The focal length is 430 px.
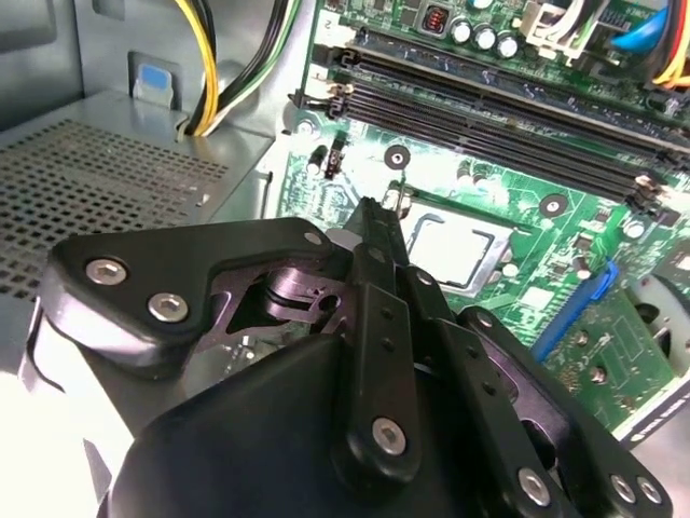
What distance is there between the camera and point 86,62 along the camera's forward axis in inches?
7.94

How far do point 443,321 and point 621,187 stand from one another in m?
0.13

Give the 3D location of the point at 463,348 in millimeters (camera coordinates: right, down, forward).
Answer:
(27, 20, 95)

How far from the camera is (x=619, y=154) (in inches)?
7.01

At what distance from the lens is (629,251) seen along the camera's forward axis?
203 mm

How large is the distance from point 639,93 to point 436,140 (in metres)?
0.08

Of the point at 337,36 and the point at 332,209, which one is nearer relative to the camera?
the point at 337,36

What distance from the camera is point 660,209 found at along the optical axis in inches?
6.70

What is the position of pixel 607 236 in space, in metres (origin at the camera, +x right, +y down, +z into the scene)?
(0.125, -0.009, 0.200)

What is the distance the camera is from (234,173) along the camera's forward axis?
0.17m

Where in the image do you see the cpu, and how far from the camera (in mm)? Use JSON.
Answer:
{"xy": [453, 251], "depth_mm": 213}

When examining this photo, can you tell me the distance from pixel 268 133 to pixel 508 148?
0.11 metres

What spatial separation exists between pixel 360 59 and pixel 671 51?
0.10 metres

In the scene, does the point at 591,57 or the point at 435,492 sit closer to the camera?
the point at 435,492

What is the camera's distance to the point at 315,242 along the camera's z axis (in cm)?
11.3

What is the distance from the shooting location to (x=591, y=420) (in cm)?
9.5

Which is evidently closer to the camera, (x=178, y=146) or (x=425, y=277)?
(x=425, y=277)

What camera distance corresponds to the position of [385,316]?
0.09 meters
